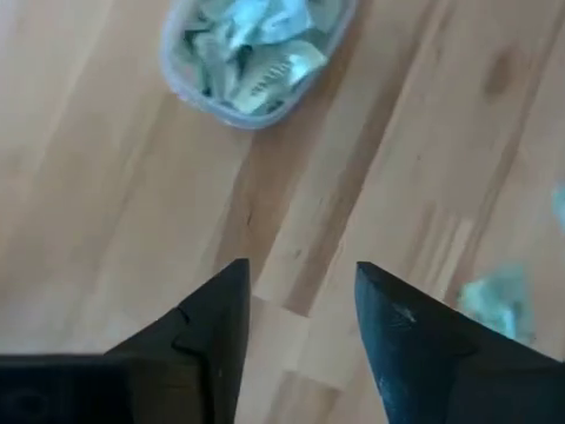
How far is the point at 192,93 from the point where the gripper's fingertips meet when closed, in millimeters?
178

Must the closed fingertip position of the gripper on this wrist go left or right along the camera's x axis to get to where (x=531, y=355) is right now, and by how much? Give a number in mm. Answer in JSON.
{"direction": "right", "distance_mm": 33}

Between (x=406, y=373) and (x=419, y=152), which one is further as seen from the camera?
(x=419, y=152)

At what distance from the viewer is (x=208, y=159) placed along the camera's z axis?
0.911 ft

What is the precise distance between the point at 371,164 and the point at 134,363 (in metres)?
0.264

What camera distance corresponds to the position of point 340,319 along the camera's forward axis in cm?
27.9

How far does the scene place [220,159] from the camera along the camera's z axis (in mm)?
278

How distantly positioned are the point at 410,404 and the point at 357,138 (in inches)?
9.02

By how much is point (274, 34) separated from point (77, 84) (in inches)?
5.99

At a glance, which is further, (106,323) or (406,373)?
(106,323)

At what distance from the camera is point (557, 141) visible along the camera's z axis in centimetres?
28.9

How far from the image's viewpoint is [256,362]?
27.6 cm

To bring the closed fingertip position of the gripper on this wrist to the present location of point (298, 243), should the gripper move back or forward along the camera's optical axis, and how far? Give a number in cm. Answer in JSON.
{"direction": "forward", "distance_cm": 16.9}

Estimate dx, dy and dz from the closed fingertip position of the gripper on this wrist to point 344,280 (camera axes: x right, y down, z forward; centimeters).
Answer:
(3.7, 3.0, 17.0)

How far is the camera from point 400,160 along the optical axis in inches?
11.14

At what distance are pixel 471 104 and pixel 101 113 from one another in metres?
0.273

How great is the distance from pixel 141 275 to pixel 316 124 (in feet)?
0.551

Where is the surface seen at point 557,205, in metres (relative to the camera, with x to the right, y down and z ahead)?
(0.205, -0.005, 0.287)

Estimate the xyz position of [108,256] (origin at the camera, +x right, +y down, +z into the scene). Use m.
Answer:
(-0.126, 0.032, 0.273)

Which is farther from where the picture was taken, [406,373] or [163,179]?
[163,179]

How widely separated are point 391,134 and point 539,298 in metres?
0.164

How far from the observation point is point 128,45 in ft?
0.909

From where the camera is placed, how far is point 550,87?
0.949 ft

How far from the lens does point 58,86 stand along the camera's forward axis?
10.78 inches

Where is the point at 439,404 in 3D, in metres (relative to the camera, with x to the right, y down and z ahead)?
(0.026, 0.032, 0.064)
